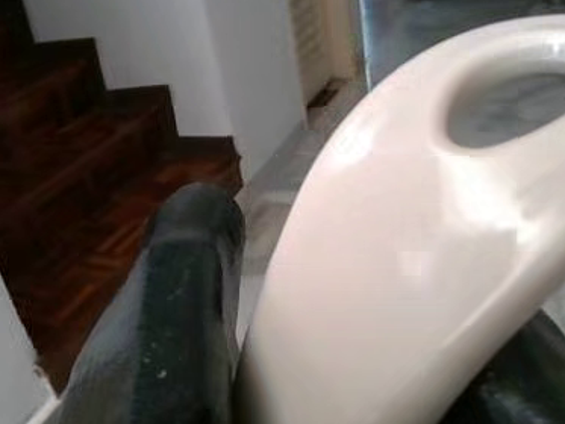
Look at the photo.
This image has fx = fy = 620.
The range from the camera to the spot at (327, 353) is 0.058 metres.
Along the camera's viewing axis, the spot at (288, 274) is 0.062 metres out.
The spot at (37, 412) has a depth from the camera of 1.057 metres.
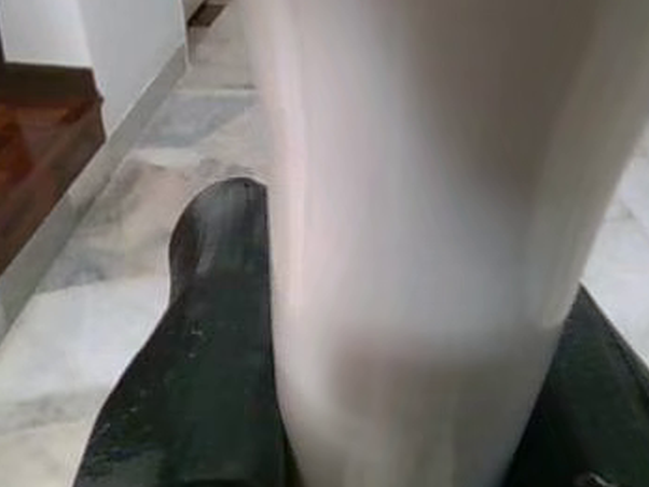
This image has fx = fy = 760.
The range from the camera to the spot at (560, 400) is 0.064 metres.
Along the camera's viewing axis, the spot at (217, 349) is 0.064 metres out.
The spot at (30, 420) has a depth from the camera of 1.039 metres.
